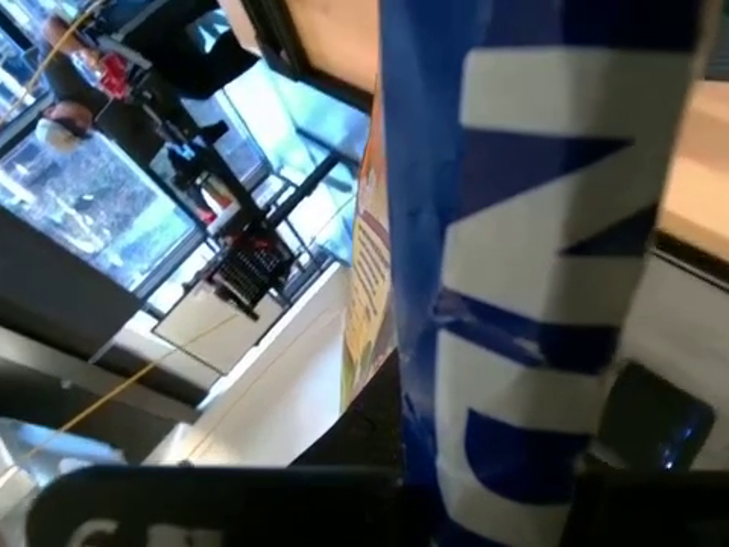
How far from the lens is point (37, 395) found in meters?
3.84

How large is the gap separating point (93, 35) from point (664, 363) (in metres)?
2.87

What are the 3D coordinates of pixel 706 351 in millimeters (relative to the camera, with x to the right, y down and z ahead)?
(1415, 323, 1992)

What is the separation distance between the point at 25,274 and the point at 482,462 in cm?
413.2

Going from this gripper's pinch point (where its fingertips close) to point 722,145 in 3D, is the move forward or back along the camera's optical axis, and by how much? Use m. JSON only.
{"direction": "forward", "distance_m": 0.252}

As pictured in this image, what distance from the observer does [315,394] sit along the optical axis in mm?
4615

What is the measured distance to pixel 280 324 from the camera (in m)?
5.01

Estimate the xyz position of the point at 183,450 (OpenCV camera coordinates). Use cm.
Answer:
(-177.4, 173.4, 479.0)

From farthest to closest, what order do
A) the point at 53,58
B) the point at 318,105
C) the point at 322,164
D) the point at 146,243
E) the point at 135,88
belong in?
1. the point at 146,243
2. the point at 322,164
3. the point at 318,105
4. the point at 53,58
5. the point at 135,88

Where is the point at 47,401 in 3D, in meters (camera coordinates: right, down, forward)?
(-2.538, 1.030, 3.920)

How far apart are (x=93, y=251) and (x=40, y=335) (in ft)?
2.43

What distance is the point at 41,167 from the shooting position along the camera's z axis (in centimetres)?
324.2

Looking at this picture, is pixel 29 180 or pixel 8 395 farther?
pixel 8 395

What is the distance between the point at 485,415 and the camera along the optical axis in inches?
2.49

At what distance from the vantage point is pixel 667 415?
2329 mm

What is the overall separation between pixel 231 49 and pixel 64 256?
6.793 ft

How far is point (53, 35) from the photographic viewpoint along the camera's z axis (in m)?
2.05

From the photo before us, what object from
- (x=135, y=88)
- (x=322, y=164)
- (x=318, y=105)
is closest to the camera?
(x=135, y=88)

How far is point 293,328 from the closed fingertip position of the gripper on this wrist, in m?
4.92

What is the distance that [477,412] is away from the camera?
6.4 centimetres

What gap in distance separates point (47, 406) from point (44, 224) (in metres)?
1.55

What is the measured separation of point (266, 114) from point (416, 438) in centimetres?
384.9

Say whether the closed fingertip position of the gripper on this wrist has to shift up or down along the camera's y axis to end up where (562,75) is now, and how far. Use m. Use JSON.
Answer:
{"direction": "up", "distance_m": 0.040}

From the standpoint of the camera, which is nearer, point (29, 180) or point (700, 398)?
point (700, 398)

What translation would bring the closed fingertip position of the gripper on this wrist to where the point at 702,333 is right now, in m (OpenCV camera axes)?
(1.338, 0.219, 1.818)

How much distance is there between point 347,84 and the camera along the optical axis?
66.6 centimetres
